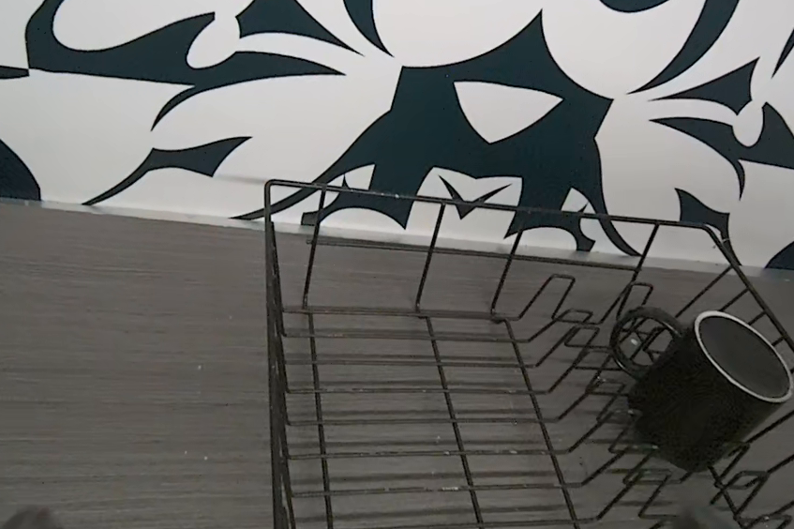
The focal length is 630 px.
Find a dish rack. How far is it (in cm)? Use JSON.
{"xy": [475, 507], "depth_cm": 46.7}
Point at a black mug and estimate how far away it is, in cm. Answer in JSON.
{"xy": [712, 386], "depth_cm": 47.3}
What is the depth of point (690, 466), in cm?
51.6
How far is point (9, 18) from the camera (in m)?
0.49
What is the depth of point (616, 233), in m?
0.76
